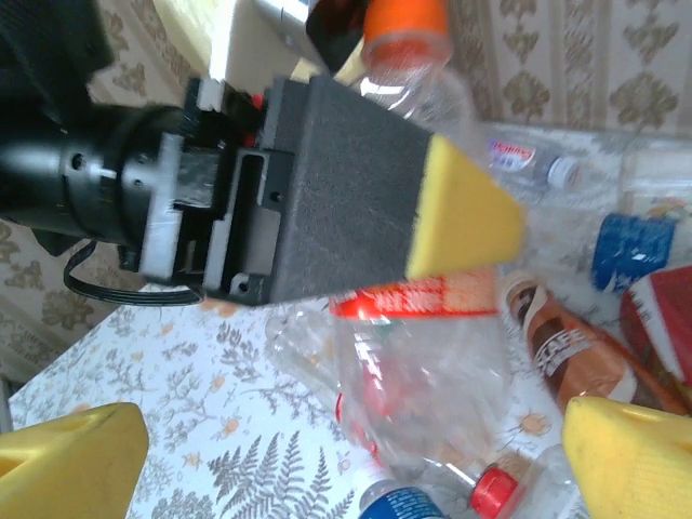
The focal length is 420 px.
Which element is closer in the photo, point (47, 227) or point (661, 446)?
point (661, 446)

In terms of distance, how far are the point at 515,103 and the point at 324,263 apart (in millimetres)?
588

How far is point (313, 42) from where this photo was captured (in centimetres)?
14.3

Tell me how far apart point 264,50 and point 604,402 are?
0.14m

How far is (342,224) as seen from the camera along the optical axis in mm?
102

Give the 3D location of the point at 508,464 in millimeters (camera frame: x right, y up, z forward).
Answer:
(111, -143, 291)

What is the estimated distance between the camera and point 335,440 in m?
0.35

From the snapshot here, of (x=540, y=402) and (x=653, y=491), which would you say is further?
(x=540, y=402)

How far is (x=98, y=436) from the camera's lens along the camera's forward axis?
7.8 cm

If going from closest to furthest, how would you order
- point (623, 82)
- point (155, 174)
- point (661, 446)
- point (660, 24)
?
point (661, 446) → point (155, 174) → point (660, 24) → point (623, 82)

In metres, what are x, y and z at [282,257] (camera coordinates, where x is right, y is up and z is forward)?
(-0.016, 0.000, 0.105)

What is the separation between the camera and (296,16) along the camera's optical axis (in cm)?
13.4

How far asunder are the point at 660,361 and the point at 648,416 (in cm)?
22.6

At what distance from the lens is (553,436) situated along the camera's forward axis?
11.53 inches

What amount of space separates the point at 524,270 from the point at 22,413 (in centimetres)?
61.7

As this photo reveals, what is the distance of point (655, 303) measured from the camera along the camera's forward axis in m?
0.27

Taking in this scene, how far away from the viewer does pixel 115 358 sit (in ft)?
1.75
